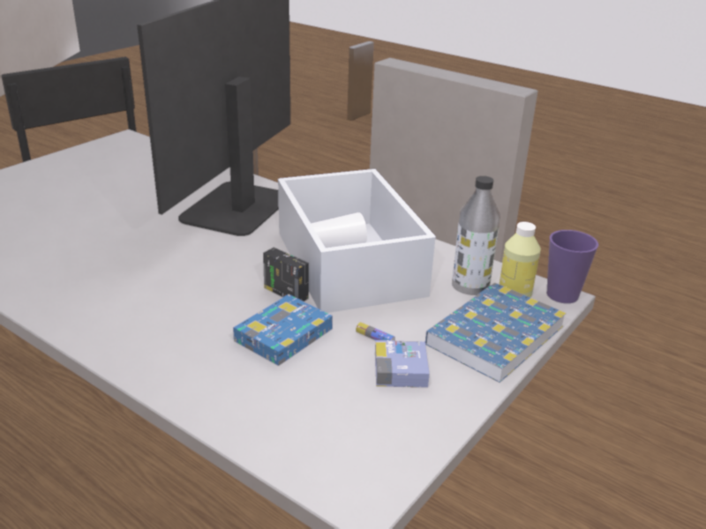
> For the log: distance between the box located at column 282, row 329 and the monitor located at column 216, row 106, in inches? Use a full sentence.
The actual distance between the box located at column 282, row 329 and the monitor located at column 216, row 106 is close to 19.7 in.
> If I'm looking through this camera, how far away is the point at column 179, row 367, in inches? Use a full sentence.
The camera is separated from the point at column 179, row 367 by 43.2 in.
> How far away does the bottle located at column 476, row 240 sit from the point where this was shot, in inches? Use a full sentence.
The distance from the camera to the bottle located at column 476, row 240 is 48.9 in.
